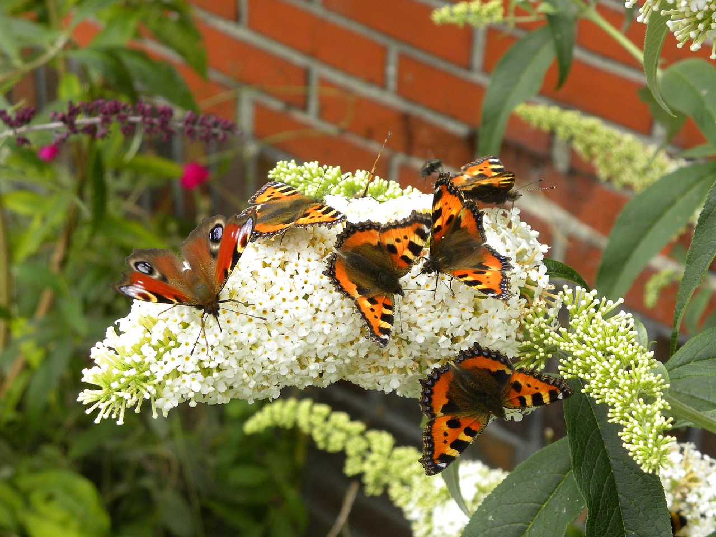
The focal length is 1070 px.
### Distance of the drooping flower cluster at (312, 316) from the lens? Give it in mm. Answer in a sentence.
From the lens, the drooping flower cluster at (312, 316) is about 349 mm away.

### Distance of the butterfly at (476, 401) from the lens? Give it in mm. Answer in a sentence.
From the lens, the butterfly at (476, 401) is about 337 mm away.

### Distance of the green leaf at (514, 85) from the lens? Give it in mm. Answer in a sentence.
From the lens, the green leaf at (514, 85) is about 476 mm away.

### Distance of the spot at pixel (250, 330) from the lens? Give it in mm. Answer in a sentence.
From the lens, the spot at pixel (250, 330) is about 349 mm away.

